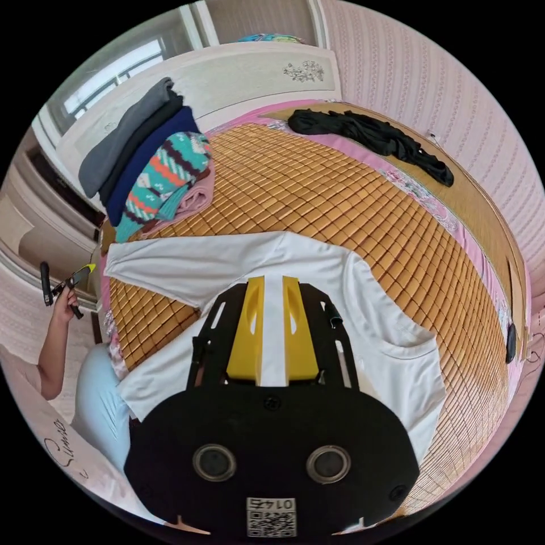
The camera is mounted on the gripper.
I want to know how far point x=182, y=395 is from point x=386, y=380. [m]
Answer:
~0.325 m.
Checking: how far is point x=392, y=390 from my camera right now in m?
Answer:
~0.198 m.
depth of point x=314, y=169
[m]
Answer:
~0.435 m.
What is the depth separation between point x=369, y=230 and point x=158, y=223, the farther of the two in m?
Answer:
~0.086 m.
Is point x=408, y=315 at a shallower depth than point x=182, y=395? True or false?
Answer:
False.
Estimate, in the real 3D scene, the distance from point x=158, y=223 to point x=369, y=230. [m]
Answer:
~0.597 m.
